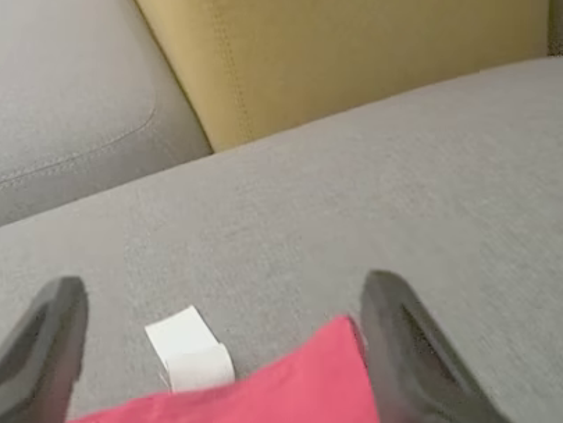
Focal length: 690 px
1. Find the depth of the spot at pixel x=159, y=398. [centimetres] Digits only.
25.9
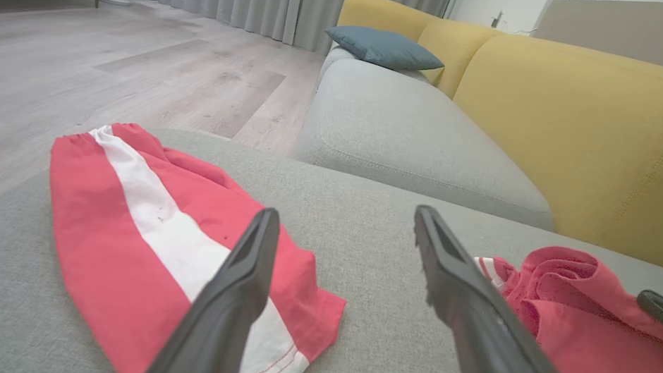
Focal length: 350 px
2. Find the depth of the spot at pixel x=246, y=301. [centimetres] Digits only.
7.6
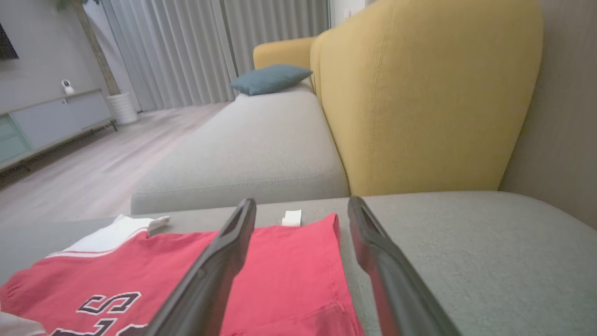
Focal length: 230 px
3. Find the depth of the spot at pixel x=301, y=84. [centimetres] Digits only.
174.7
